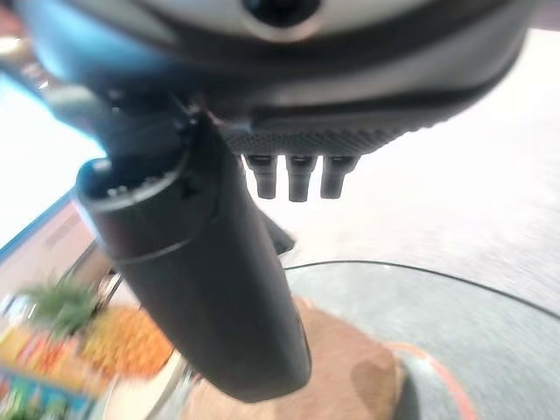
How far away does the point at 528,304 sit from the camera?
0.579ft

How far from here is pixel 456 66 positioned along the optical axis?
49 mm

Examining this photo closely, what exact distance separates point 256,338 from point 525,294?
210mm

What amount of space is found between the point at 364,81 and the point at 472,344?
208mm

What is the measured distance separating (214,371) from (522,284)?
0.745 ft

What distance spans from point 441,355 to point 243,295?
0.632 feet

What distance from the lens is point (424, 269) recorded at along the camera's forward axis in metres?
0.25

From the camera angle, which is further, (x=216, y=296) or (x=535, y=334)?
(x=535, y=334)

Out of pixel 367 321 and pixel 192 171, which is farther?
pixel 367 321

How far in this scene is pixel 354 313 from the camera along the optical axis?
0.842 feet

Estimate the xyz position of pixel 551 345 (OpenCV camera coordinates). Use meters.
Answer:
(0.159, 0.075, 0.152)

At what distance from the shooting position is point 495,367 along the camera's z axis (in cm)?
16.5

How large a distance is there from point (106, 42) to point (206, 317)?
0.06 m

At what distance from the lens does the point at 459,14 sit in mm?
41

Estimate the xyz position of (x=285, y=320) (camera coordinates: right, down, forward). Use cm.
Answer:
(0.2, 3.1, 8.0)

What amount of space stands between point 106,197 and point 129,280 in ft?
0.06

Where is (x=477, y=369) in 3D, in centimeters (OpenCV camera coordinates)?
(12.8, 9.8, 17.0)

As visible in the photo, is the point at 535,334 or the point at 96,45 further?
the point at 535,334

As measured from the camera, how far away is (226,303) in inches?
2.49

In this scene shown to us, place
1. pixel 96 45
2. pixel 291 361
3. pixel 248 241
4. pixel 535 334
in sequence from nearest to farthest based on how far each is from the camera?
pixel 96 45 < pixel 248 241 < pixel 291 361 < pixel 535 334

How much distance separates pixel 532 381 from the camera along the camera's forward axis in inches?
5.81

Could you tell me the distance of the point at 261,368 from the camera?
8.0 cm

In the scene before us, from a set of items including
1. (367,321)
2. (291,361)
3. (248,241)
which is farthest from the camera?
(367,321)
